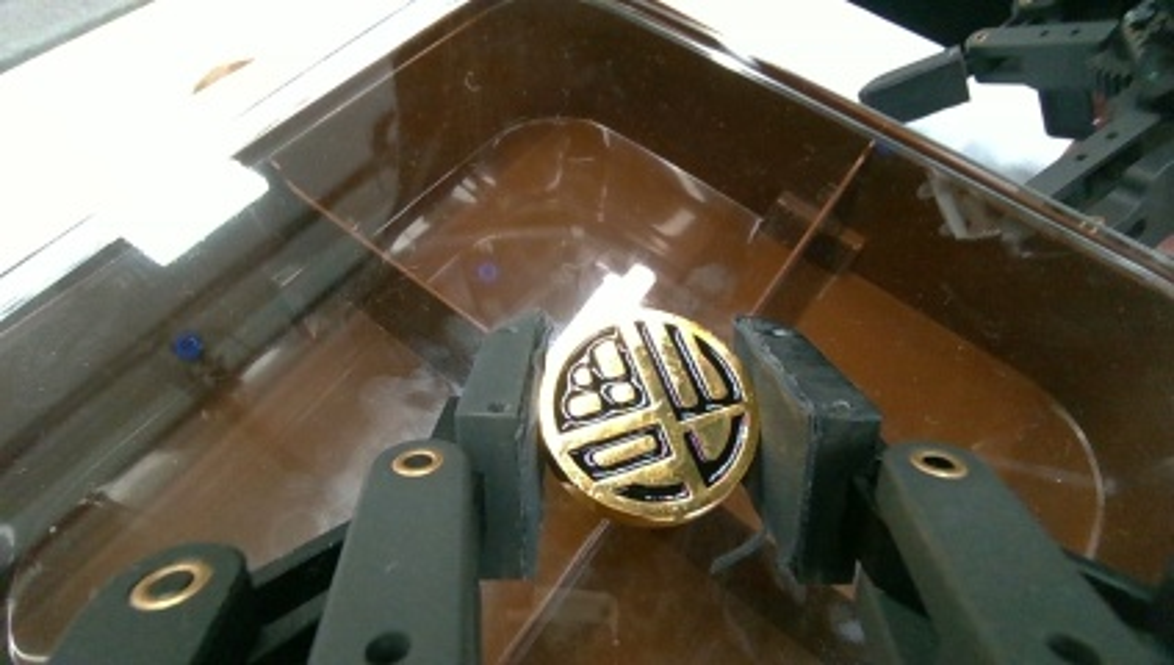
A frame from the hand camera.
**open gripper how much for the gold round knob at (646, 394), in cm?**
approximately 3.2cm

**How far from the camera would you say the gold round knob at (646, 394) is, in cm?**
approximately 9.2cm

